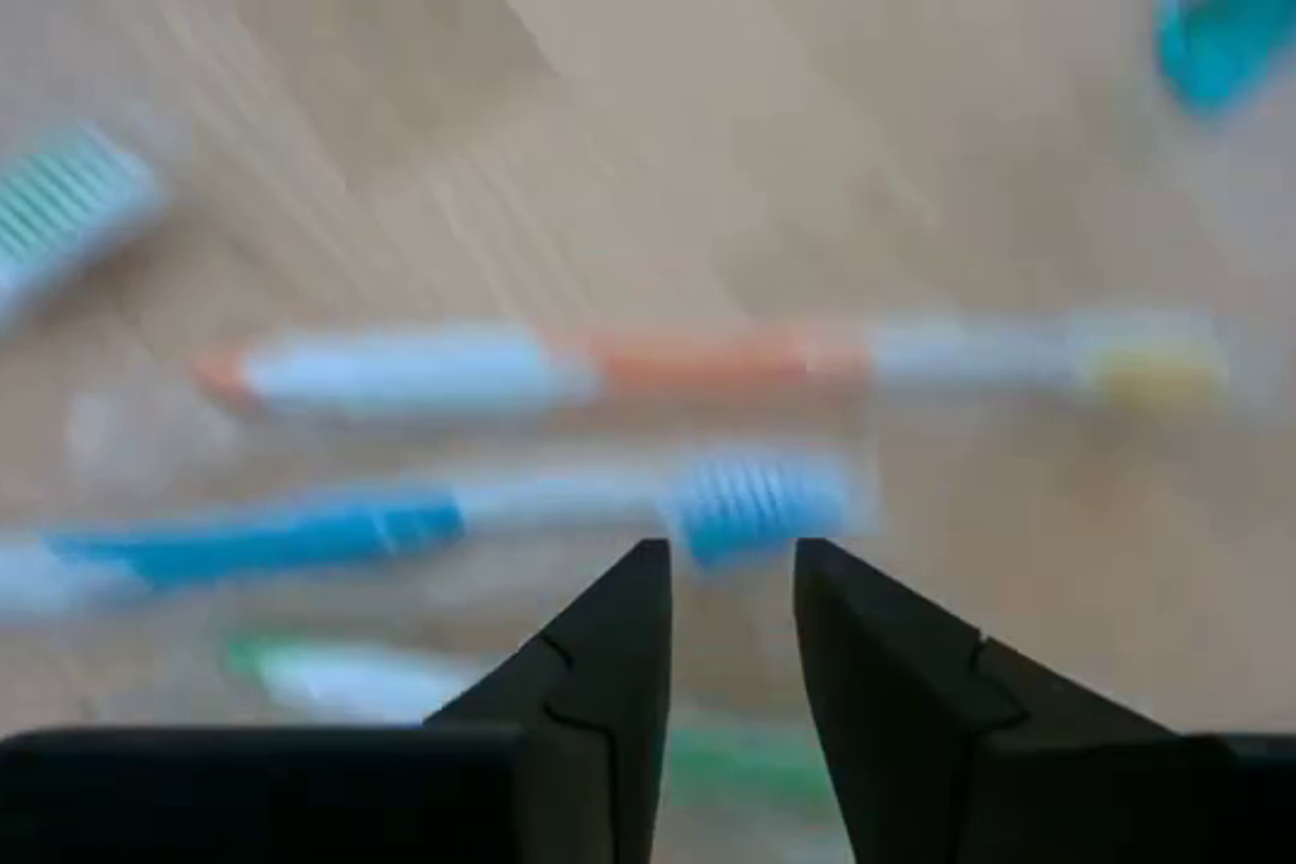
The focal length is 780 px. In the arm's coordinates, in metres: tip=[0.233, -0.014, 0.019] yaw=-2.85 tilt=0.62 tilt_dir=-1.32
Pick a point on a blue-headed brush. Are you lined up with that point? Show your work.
Blue-headed brush: at (750, 505)
Going straight down, the gripper lands at: (710, 585)
Gap right in the picture: about 0.007 m
Gap up in the picture: about 0.014 m
Picture right, in the arm's axes = (cos(yaw), sin(yaw)) = (cos(-2.85), sin(-2.85)) = (-0.958, -0.287)
Picture up, in the arm's axes = (-sin(yaw), cos(yaw)) = (0.287, -0.958)
Move = gap right * picture right + gap up * picture up = 0.007 * (-0.958, -0.287) + 0.014 * (0.287, -0.958) = (-0.003, -0.015) m
New position = tip + move = (0.233, -0.014) + (-0.003, -0.015) = (0.230, -0.029) m
Distance to move = sqrt((-0.003)^2 + (-0.015)^2) = 0.015 m
Lined up (within 0.02 m)? 0.015 < 0.02, so yes
